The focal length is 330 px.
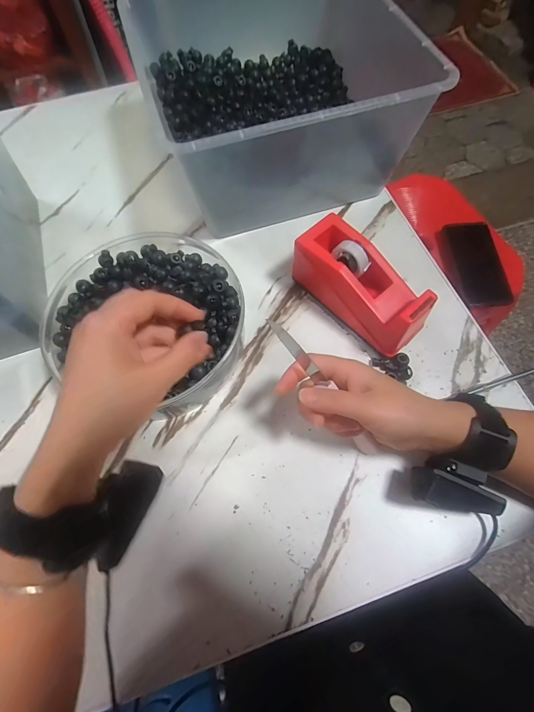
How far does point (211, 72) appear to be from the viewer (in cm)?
44.9

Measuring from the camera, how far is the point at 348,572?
28.3 cm

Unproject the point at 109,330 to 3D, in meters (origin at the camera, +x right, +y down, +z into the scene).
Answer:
(-0.094, -0.015, 0.196)

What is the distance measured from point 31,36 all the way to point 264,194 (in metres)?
1.129

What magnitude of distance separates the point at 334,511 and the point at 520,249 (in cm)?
149.2

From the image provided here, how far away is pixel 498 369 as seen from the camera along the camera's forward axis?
13.82 inches

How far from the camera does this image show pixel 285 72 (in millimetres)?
477

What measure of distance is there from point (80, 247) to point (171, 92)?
227 millimetres

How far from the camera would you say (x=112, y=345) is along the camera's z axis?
0.643 feet

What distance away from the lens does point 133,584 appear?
0.276 metres

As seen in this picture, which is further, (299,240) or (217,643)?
(299,240)

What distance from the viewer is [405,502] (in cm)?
30.3

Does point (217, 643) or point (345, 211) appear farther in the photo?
point (345, 211)

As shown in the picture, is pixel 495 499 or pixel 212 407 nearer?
pixel 495 499

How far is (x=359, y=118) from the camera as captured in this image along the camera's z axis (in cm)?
38.2

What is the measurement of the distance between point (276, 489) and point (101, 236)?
39.0 cm

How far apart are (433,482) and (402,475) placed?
0.161 ft

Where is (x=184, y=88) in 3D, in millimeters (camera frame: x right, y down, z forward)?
(-108, -349, 431)

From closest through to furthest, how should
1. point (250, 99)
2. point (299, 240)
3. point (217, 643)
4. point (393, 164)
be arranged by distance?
point (217, 643), point (299, 240), point (393, 164), point (250, 99)

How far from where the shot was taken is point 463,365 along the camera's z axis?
0.353 metres

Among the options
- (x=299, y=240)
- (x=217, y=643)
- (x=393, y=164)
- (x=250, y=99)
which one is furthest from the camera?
(x=250, y=99)

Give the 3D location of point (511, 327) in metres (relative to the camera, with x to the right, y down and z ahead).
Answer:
(0.857, -0.100, 1.155)

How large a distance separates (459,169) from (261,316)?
4.638 ft
